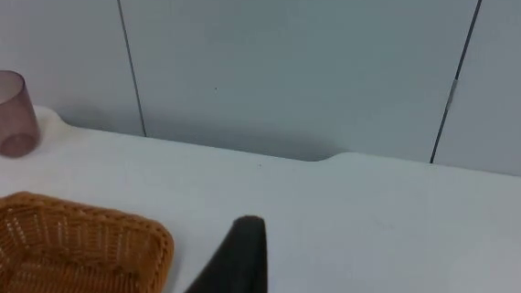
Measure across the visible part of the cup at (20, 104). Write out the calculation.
Real size ≈ 10.7 cm
Edges: (20, 75), (20, 156)
Apparent size = 156 - 75 = 81 px
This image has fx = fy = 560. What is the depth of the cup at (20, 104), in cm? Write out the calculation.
Distance from the camera = focal length · real size / apparent size = 560 · 10.7 / 81 = 74.0 cm
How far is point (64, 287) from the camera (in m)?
0.58
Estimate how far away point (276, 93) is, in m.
0.71
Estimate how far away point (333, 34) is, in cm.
63.3
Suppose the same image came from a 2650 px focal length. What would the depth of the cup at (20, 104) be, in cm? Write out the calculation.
Distance from the camera = focal length · real size / apparent size = 2650 · 10.7 / 81 = 350.1 cm
